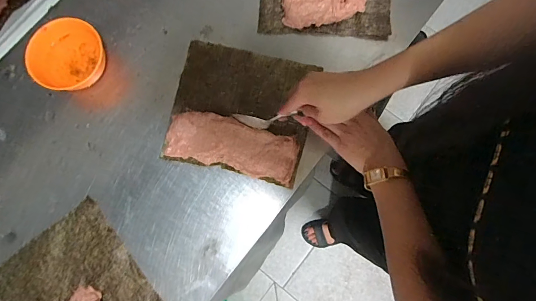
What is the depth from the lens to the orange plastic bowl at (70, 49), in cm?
48.3
